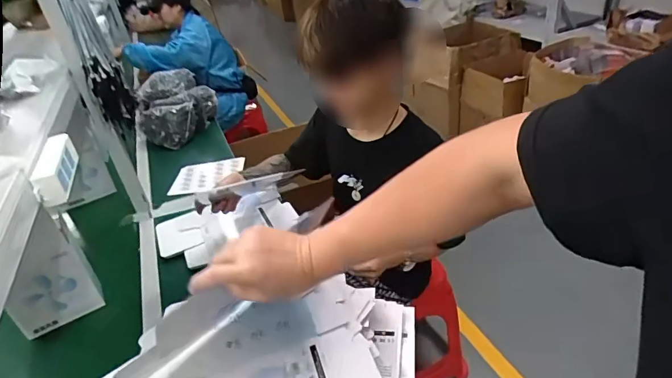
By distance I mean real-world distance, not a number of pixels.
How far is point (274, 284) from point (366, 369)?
23.5cm

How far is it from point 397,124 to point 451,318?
729mm

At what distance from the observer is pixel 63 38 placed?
1.04 m

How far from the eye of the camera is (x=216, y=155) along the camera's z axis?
172.9 centimetres

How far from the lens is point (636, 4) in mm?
2143

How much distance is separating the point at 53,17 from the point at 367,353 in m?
1.03

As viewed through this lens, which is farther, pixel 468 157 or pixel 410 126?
pixel 410 126

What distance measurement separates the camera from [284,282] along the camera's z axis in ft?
1.64

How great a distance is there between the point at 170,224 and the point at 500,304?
1066mm

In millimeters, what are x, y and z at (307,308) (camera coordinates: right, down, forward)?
(-48, 201, 729)

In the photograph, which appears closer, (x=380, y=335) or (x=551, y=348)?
(x=380, y=335)

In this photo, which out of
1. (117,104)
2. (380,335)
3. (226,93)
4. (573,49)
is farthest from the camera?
(226,93)

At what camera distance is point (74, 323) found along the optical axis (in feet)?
3.23

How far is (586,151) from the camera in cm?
32.4

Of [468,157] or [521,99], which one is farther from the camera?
[521,99]

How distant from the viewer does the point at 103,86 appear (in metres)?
1.09

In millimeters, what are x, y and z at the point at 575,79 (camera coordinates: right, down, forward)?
(1125, -511, 2031)

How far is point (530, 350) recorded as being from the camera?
56.40 inches

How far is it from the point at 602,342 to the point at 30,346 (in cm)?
155.2

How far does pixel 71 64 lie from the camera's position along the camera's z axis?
3.483ft

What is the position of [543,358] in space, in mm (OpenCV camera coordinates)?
(680, 557, 1419)

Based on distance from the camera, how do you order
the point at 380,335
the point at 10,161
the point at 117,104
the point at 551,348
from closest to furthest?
the point at 10,161 < the point at 380,335 < the point at 117,104 < the point at 551,348

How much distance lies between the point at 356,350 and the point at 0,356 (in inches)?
30.45
